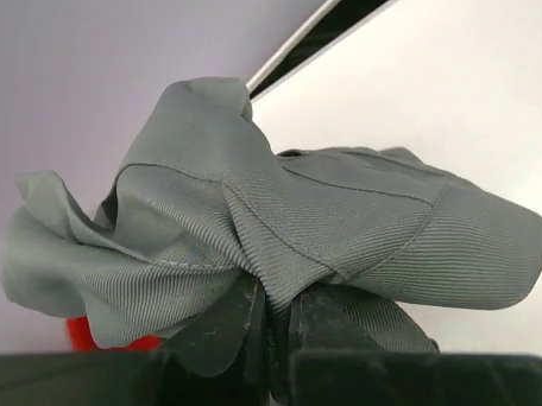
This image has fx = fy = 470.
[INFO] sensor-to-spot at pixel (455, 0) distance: 63.6 cm
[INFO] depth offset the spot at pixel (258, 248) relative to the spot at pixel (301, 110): -52.7 cm
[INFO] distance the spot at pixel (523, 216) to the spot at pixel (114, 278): 13.3 cm
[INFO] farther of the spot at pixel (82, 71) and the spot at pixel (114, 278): the spot at pixel (82, 71)
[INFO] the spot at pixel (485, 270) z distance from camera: 14.0 cm
